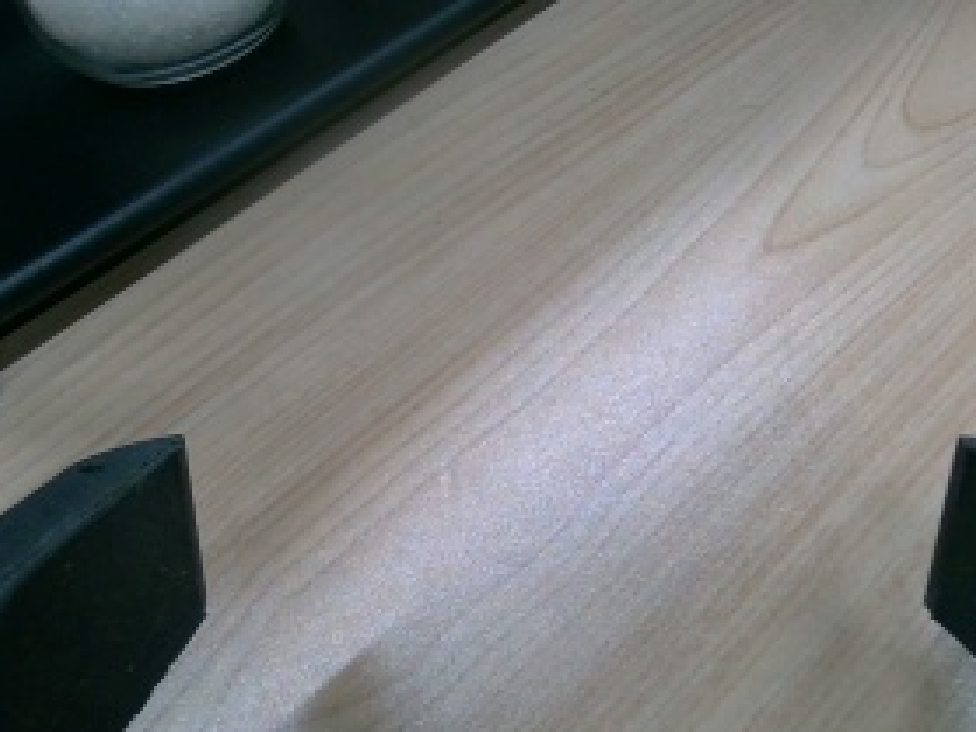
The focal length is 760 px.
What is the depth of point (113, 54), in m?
0.173
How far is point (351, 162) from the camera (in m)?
0.176
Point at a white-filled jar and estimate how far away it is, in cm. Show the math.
Location: (134, 43)
Opposite edges: (47, 43), (257, 43)
Apparent span = 257 - 47 = 210 px
Physical span ≈ 4.9 cm
Distance = focal length * physical span / apparent span = 760 * 4.9 / 210 = 17.7 cm
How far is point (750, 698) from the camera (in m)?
0.100
